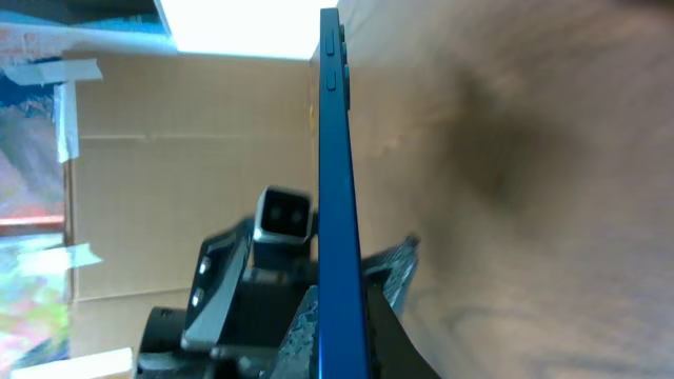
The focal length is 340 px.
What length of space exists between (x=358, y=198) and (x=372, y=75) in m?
0.217

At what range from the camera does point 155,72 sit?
32.56 inches

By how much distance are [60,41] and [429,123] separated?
0.869m

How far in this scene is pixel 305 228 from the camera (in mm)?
277

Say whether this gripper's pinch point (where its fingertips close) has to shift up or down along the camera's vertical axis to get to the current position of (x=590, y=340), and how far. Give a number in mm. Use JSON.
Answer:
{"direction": "down", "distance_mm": 64}

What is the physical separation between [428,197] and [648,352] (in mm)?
238

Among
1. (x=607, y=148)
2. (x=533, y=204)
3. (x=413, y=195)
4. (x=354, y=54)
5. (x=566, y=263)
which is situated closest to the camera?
(x=607, y=148)

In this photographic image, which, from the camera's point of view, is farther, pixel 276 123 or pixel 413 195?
pixel 276 123

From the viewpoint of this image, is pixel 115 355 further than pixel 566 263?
Yes

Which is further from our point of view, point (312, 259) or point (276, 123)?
point (276, 123)

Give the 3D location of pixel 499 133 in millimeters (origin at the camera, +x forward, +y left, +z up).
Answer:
(292, -142, 47)

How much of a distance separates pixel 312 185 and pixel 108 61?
0.572 m

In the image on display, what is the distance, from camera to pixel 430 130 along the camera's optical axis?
1.306 ft

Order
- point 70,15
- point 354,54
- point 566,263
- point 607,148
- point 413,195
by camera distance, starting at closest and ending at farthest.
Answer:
1. point 607,148
2. point 566,263
3. point 413,195
4. point 354,54
5. point 70,15

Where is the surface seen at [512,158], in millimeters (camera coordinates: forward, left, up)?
(280, -147, 24)

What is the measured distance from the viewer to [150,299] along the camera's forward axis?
78.8 centimetres

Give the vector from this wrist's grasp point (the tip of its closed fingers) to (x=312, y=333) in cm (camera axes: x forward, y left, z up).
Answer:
(-2.6, 0.4, 0.6)

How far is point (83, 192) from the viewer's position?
0.771 meters

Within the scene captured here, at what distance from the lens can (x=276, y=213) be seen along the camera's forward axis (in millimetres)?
273

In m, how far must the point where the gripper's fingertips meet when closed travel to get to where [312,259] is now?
0.190

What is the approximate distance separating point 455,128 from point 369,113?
244 millimetres

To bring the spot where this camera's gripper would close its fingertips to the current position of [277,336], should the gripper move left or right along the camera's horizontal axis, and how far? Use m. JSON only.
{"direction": "left", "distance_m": 0.036}

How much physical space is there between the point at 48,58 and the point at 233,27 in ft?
1.383

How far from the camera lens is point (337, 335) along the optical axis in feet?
0.205

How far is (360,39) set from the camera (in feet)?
1.978

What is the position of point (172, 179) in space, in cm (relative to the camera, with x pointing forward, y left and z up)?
(81.8, 38.8, 2.0)

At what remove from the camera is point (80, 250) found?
0.762m
